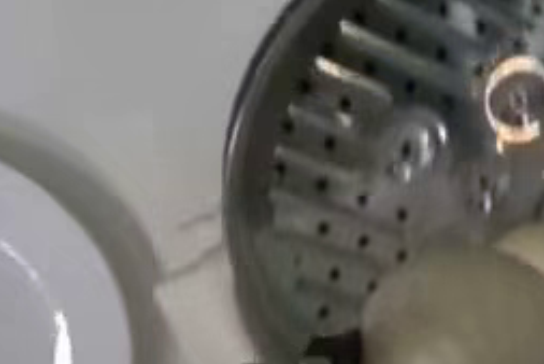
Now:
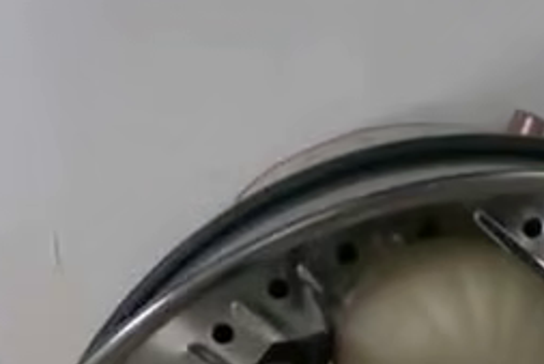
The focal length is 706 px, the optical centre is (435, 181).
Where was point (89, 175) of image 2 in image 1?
[154, 67]
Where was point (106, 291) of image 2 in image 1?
[193, 146]
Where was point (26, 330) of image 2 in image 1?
[148, 188]
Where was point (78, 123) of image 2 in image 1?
[135, 32]
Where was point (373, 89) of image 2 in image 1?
out of view
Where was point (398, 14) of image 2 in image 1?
out of view
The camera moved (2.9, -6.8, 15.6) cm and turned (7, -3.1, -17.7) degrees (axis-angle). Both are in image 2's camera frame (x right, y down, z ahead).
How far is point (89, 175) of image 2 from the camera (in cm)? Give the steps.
Match in image 1: (154, 67)
Lens distortion: small
With the camera's turn undone = (154, 67) rotated by (-7, 3.1, 17.7) degrees = (234, 83)
Disparity in x = 234 - 89 = 145 px
Pixels from centre = 234 - 435 = -201 px
Depth = (focal length * move right - pixels from centre * move ahead) / disparity = (706 * 2.9 - (-201) * 15.6) / 145 = (2047.4 - (-3135.6)) / 145 = 5183 / 145 = 35.7 cm
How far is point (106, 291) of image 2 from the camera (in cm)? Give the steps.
Match in image 1: (193, 146)
Lens distortion: small
With the camera's turn undone = (193, 146) rotated by (-7, 3.1, 17.7) degrees = (244, 166)
Disparity in x = 244 - 106 = 138 px
Pixels from centre = 244 - 435 = -191 px
Depth = (focal length * move right - pixels from centre * move ahead) / disparity = (706 * 2.9 - (-191) * 15.6) / 138 = (2047.4 - (-2979.6)) / 138 = 5027 / 138 = 36.4 cm
